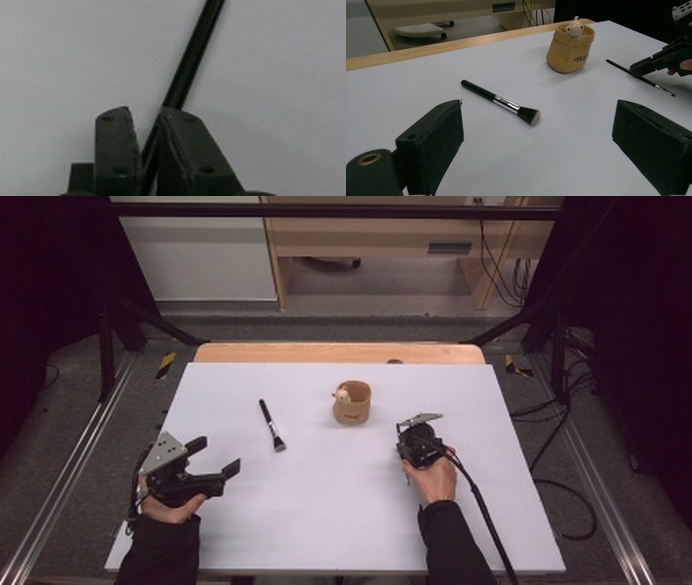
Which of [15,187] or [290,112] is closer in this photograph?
[15,187]

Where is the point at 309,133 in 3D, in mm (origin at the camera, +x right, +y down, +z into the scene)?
(39, 10, 125)

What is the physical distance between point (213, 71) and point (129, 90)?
0.03m

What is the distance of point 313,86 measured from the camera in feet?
0.43

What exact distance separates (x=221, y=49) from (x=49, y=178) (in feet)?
0.21

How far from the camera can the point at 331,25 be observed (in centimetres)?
14.2

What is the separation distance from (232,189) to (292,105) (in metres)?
0.06

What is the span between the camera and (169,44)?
0.13m

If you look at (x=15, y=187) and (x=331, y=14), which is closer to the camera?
(x=15, y=187)

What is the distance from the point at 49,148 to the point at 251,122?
0.06 m

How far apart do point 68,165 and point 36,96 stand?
0.076ft

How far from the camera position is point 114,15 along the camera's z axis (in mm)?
130

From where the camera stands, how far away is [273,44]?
5.32 inches

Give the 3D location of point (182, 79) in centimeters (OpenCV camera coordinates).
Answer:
(0.2, -0.5, 12.3)

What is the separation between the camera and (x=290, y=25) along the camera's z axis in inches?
5.49

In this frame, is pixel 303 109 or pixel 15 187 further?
pixel 303 109

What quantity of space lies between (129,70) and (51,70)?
24 millimetres

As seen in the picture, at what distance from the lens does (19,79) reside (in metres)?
0.12

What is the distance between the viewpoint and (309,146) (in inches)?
4.84

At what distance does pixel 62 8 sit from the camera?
128mm

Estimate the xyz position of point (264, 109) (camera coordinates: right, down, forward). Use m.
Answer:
(0.026, 0.003, 0.125)
